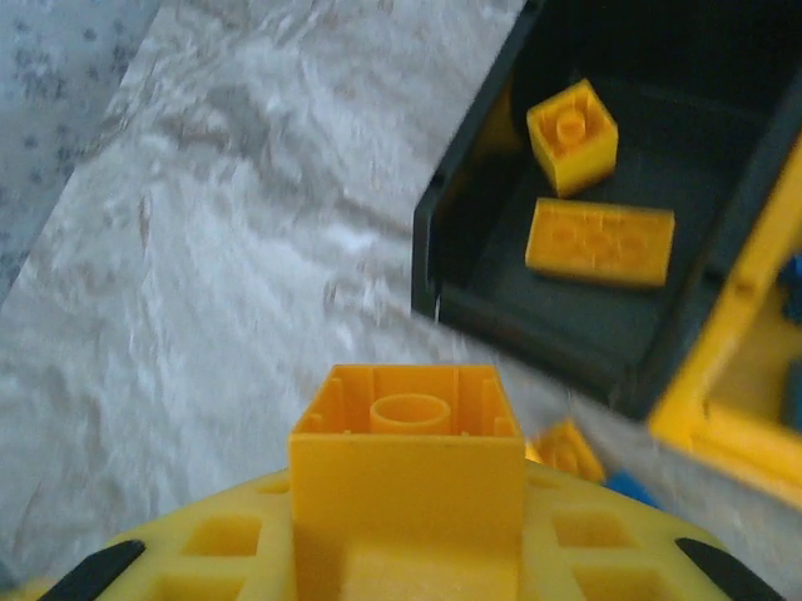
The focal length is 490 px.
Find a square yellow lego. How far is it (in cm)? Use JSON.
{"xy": [572, 128], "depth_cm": 23.6}
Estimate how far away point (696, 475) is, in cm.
22.1
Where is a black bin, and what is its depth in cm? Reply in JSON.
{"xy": [697, 78], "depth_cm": 24.1}
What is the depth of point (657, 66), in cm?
24.6
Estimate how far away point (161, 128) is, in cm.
40.7
